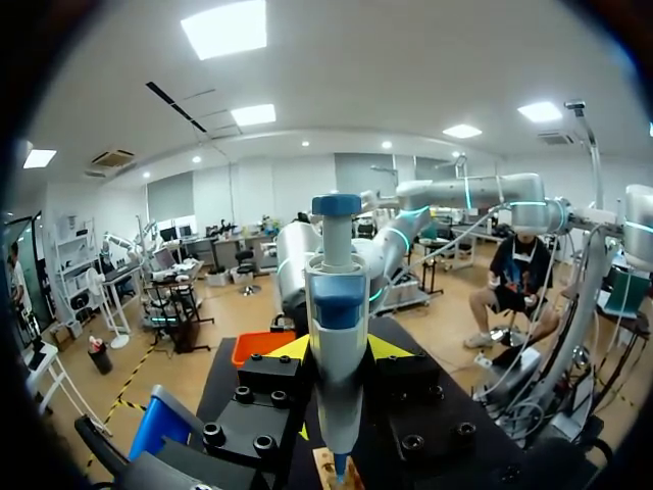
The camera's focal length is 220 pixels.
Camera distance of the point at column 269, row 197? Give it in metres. 4.914
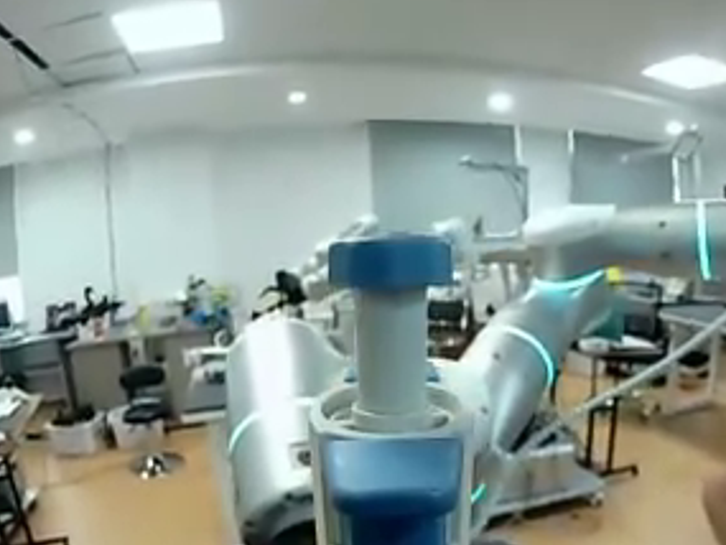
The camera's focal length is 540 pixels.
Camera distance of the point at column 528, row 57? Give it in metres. 3.859
